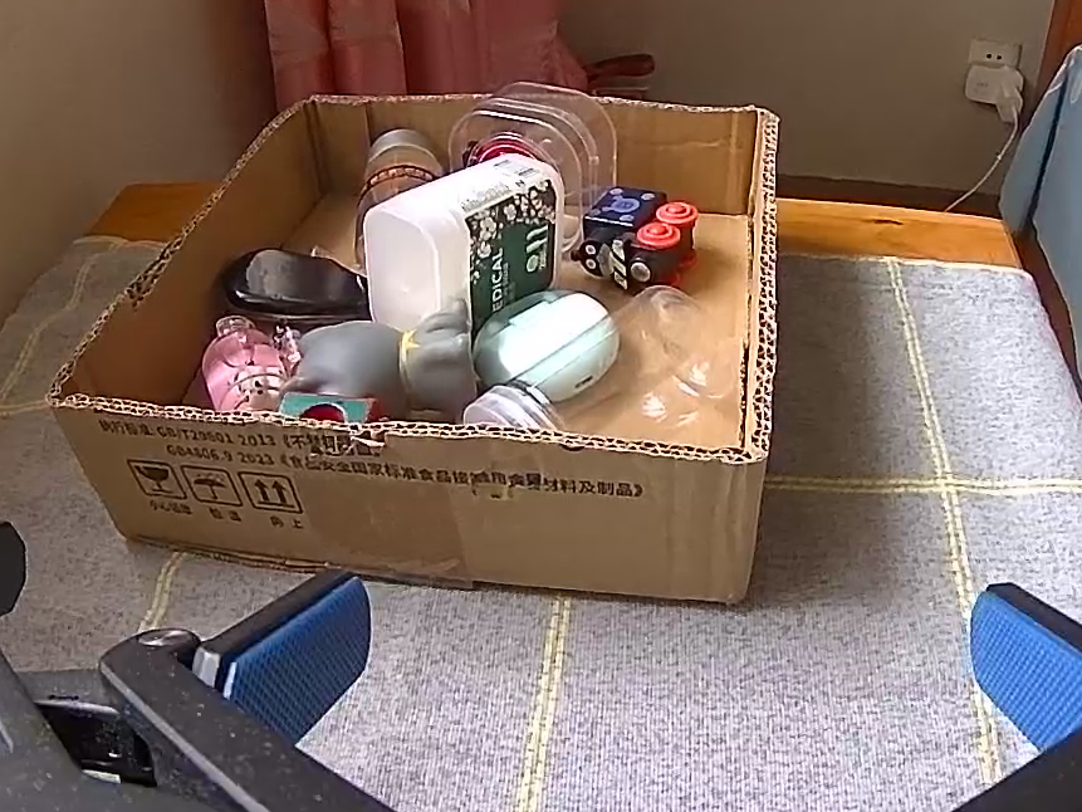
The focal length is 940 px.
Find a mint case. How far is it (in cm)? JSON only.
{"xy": [543, 341], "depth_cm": 36.7}
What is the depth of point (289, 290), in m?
0.396
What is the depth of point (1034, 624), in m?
0.112
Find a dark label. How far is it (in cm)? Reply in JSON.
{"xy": [515, 248], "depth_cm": 38.9}
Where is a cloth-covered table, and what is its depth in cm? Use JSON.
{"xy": [955, 414], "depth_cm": 40.8}
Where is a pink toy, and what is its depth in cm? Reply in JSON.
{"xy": [243, 368], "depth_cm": 34.8}
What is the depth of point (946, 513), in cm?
36.3
